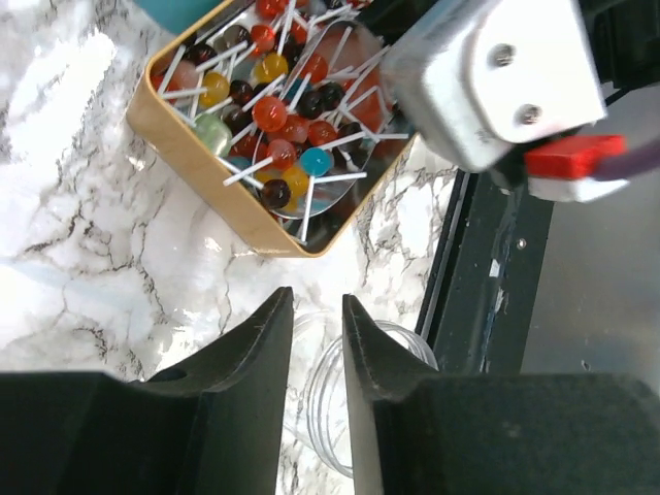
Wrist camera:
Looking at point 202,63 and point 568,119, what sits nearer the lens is point 568,119.
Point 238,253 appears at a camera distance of 232 millimeters.
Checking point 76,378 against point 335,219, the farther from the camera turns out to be point 335,219.
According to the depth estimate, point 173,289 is 211 millimeters from the camera.
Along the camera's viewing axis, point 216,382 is 73 millimeters out.
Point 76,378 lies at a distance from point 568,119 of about 130 millimeters.
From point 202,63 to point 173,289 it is 118 millimeters.
